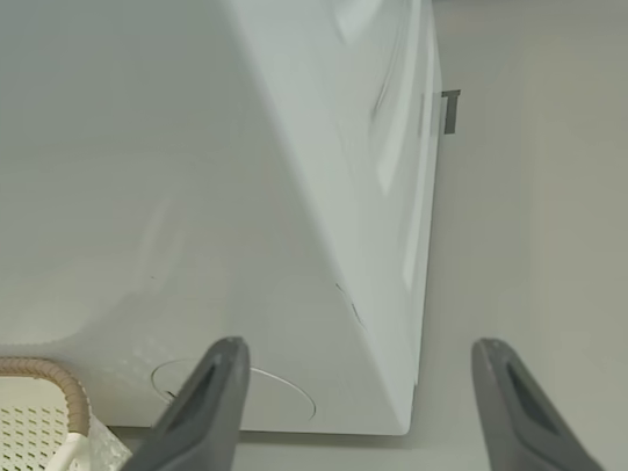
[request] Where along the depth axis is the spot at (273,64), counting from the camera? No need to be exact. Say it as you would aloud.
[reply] Twenty centimetres.
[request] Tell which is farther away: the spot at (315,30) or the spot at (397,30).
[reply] The spot at (397,30).
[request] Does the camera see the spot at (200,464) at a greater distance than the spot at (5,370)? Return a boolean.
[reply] False
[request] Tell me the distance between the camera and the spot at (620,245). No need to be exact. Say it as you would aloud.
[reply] Forty-eight centimetres.
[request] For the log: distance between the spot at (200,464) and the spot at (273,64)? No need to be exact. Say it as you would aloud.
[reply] Fifteen centimetres.
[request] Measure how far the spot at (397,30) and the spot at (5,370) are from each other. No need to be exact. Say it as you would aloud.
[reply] Thirty-five centimetres.
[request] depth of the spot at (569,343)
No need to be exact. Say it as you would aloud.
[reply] Forty-three centimetres.
